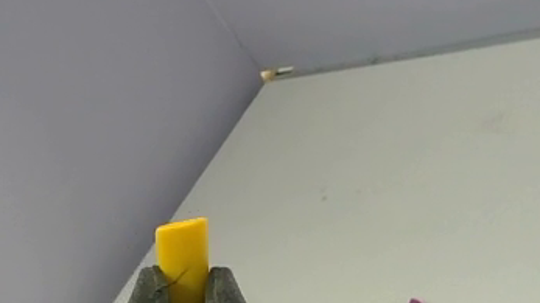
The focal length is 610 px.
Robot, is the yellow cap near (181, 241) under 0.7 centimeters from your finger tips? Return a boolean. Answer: False
